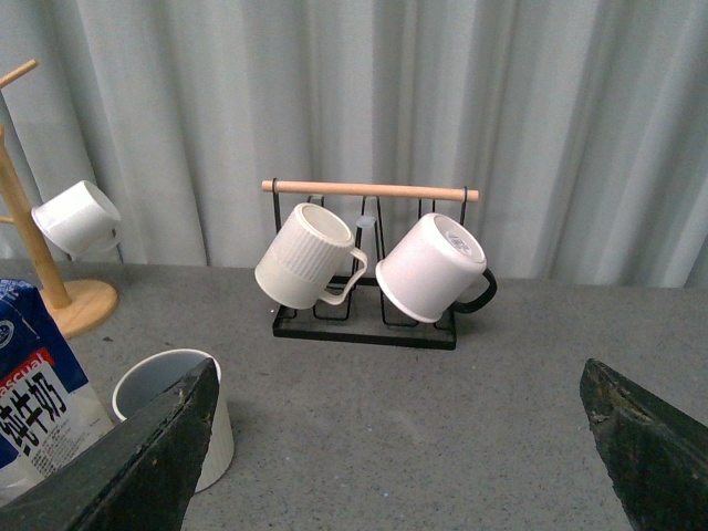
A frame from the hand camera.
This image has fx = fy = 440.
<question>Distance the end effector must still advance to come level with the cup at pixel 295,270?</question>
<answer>335 mm.</answer>
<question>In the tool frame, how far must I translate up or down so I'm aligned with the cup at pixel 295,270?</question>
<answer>168 mm down.</answer>
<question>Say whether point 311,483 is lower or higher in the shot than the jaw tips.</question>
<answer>Lower.</answer>
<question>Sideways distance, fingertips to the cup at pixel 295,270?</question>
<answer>72 mm to the left.</answer>
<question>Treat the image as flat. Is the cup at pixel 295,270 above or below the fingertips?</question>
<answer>Above.</answer>
